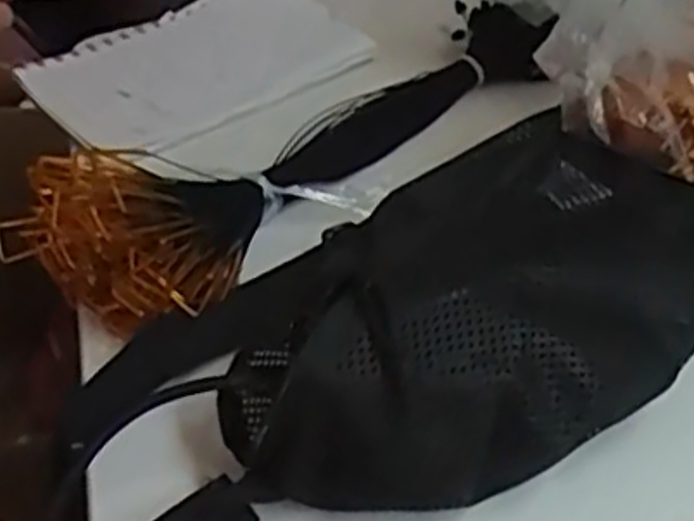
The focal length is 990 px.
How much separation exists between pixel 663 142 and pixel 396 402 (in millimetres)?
211

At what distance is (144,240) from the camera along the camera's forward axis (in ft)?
1.486

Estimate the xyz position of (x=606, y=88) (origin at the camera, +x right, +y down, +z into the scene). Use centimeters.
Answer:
(12.4, -8.2, 46.9)

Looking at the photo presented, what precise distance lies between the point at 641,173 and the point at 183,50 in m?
0.368

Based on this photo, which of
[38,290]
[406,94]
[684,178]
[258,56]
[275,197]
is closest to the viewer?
[684,178]

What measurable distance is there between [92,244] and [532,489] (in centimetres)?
22.0

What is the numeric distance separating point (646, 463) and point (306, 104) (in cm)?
34.6

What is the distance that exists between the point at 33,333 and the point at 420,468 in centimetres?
90.2

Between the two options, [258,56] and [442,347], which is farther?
[258,56]

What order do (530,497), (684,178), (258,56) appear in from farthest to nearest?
(258,56) → (684,178) → (530,497)

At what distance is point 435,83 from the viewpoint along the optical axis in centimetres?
62.1

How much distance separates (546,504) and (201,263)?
0.633ft

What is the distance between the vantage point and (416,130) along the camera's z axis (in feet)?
1.990

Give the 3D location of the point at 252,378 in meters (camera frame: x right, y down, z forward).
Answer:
(-0.036, 0.045, 0.374)

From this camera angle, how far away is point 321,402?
1.141 feet

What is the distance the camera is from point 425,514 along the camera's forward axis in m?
0.380

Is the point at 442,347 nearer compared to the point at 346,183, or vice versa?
the point at 442,347

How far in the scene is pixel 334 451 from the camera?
354mm

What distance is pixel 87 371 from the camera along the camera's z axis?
18.48 inches

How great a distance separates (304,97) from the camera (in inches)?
25.79

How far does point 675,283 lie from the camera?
1.325 ft

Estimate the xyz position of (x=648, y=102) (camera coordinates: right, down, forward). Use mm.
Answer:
(145, -76, 472)

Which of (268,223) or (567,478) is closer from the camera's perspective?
(567,478)
